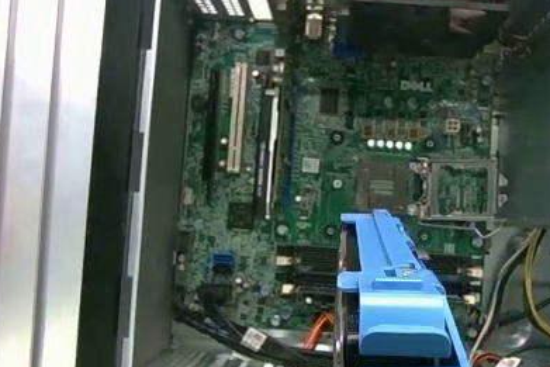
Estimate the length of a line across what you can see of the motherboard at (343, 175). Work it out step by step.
Actual span ≈ 24.4 cm
Opposite edges: (184, 175), (497, 175)
Span in pixels = 497 - 184 = 313 px
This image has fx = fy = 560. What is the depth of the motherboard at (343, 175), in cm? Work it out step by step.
Distance = focal length · actual span / span in pixels = 560 · 24.4 / 313 = 43.7 cm
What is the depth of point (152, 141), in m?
0.36
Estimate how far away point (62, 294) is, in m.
0.46
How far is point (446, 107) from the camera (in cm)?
45.3
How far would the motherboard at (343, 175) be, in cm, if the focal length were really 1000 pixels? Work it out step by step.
Distance = focal length · actual span / span in pixels = 1000 · 24.4 / 313 = 78.0 cm
